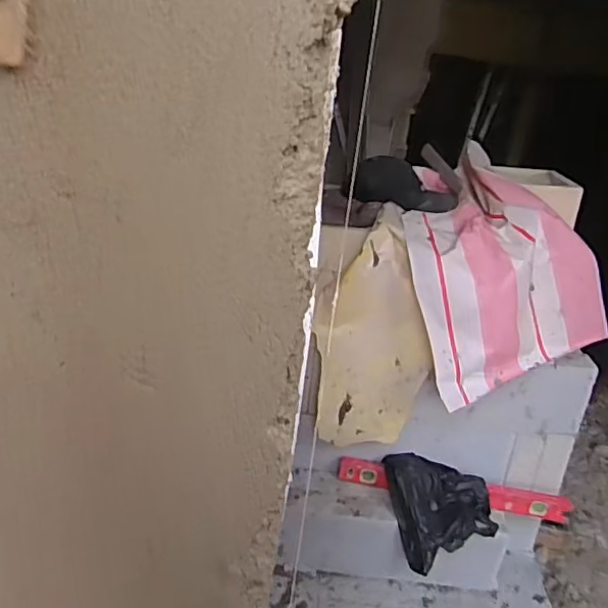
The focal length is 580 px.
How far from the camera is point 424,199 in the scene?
134.4 cm

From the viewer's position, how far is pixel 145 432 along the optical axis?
1.456ft

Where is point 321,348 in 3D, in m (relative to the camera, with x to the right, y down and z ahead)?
(0.042, 0.103, 1.356)

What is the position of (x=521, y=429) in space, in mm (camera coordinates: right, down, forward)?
(555, 321, 1486)

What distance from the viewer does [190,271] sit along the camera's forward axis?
38.6 centimetres

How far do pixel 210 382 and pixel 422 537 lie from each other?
114.7cm

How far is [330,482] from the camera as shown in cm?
147.0

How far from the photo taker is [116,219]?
37.0 centimetres

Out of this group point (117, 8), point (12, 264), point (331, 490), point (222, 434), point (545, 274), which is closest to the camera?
point (117, 8)

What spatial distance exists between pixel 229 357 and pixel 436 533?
1.187 meters

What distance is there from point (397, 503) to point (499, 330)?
0.488 meters

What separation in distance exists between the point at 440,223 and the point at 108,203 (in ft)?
3.361

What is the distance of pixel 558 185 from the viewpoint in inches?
56.00

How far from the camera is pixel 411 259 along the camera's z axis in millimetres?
1254

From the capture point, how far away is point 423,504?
56.07 inches

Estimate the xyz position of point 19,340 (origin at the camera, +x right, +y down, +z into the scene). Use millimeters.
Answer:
(-199, 25, 409)

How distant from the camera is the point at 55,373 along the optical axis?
1.377 feet

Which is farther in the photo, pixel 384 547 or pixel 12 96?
pixel 384 547

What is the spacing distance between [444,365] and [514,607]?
682 millimetres

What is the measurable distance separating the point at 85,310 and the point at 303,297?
15.0 centimetres

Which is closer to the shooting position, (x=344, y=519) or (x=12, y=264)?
(x=12, y=264)

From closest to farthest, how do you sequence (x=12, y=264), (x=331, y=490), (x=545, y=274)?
(x=12, y=264) → (x=545, y=274) → (x=331, y=490)

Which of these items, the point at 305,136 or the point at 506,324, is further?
the point at 506,324
